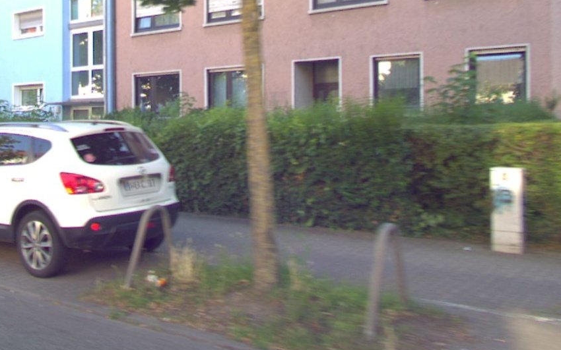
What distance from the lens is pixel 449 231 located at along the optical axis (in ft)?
30.4

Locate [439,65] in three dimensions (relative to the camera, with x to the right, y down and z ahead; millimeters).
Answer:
(3620, -2521, 16333)

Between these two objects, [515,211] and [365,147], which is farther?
[365,147]

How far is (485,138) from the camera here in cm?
879

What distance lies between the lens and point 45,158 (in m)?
6.55

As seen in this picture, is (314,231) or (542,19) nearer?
(314,231)

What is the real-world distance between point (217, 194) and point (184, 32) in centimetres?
1048

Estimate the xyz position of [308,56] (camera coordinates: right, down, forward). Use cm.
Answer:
(72, -310, 1795)

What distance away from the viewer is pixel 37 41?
23.2m

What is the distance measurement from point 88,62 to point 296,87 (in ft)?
29.0

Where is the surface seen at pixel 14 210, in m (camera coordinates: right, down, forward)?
(-2.80, 0.39, 6.64)

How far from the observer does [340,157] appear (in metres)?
9.26

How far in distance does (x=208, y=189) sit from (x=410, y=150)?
3202 mm

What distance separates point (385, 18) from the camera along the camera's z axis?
16845mm

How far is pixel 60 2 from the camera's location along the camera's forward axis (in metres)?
22.5

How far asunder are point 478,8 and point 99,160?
1168 cm

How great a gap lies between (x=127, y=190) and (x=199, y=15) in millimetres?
13952

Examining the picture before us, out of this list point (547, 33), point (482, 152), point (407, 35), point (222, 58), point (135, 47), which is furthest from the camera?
point (135, 47)

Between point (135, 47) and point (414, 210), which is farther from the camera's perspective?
point (135, 47)

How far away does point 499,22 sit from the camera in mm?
15630

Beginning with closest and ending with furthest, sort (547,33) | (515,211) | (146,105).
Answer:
(515,211) → (547,33) → (146,105)

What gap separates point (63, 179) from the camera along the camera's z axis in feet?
21.1

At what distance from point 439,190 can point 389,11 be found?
8212mm
